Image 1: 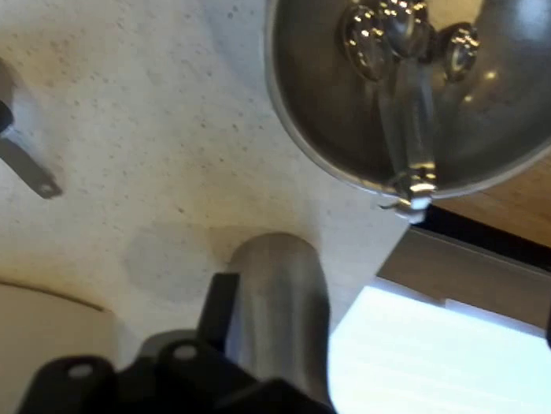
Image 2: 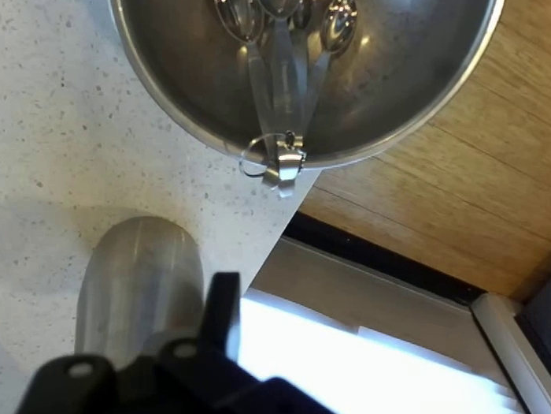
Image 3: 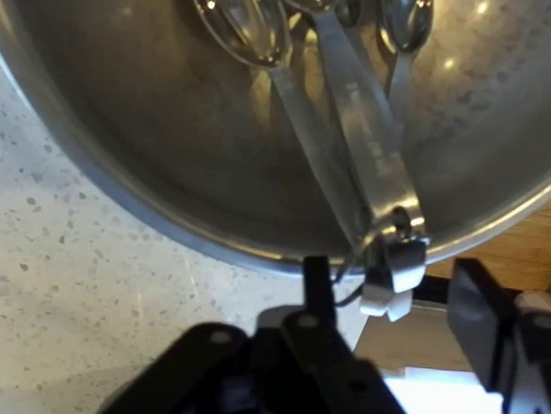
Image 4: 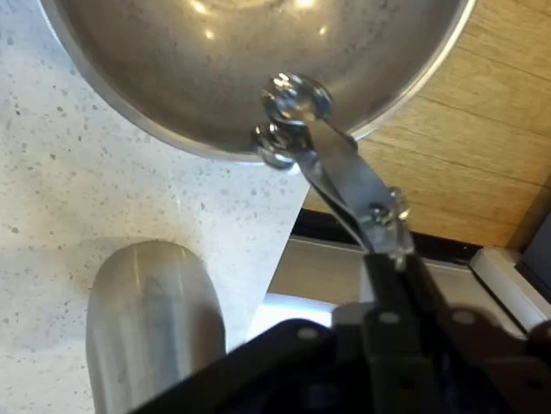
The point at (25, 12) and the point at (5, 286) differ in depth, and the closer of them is the point at (25, 12).
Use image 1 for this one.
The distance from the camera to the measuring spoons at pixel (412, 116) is 13.5 in.
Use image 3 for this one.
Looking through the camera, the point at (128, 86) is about 7.2 in away.
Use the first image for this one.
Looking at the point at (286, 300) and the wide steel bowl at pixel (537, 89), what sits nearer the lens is the wide steel bowl at pixel (537, 89).
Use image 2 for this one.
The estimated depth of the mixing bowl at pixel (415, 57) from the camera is 13.5 in.
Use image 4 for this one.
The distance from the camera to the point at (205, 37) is 12.2 in.
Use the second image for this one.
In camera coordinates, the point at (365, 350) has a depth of 54.6 in.
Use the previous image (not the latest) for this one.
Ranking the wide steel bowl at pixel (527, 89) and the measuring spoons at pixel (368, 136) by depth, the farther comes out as the wide steel bowl.
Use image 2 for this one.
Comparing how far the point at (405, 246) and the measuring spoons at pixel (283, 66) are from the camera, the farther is the point at (405, 246).
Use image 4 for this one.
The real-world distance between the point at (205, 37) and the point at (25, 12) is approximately 3.6 in.
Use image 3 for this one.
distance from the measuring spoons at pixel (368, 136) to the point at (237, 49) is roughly 2.1 in
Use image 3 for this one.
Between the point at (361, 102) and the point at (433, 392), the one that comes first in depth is the point at (361, 102).
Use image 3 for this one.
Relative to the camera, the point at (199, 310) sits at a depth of 10.3 in.
